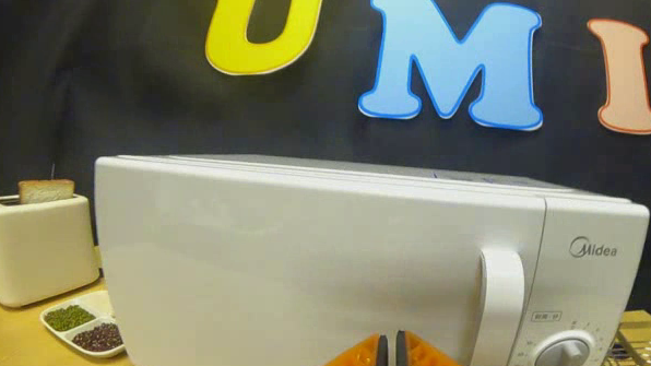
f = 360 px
### camera to the vertical door handle near (499, 313) distance pls
(Unit: inches)
5.5

### hey which is further back, the surface at (599, 105) or the surface at (210, 320)
surface at (599, 105)

### the camera and the surface at (459, 205) more than 10 inches apart?
no

### Relative to the camera, is the surface at (542, 8) farther off than the surface at (105, 249)?
yes

### Compute the norm of the vector from the vertical door handle near (499, 313) to the surface at (105, 249). (Unit: inches)
11.0

### Is the gap between the camera and the surface at (401, 45) smaller than 11 inches?
no

### Is the surface at (285, 66) less than 53 inches from the camera?
yes

